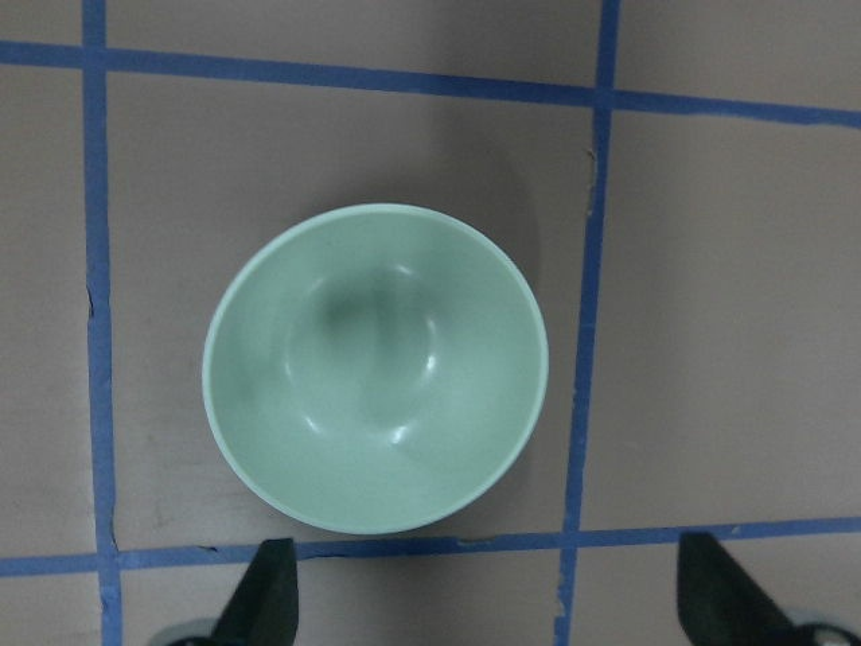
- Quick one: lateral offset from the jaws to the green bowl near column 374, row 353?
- 4.3 centimeters left
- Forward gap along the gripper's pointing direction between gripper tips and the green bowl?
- 14.8 centimeters
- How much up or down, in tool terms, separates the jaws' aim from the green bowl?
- 2.7 centimeters up
